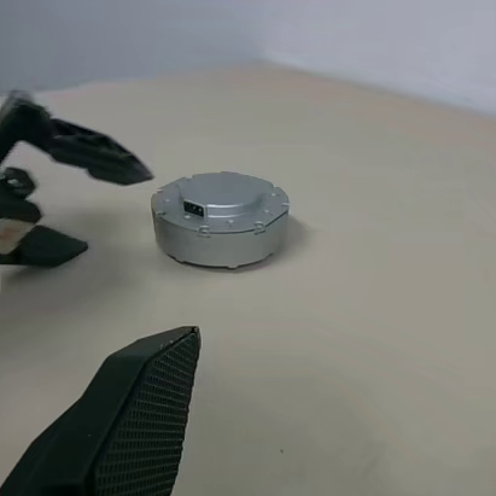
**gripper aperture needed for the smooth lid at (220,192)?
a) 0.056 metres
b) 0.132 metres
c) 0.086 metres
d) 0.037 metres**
c

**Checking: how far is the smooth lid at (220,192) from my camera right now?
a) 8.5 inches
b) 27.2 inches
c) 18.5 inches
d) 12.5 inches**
d

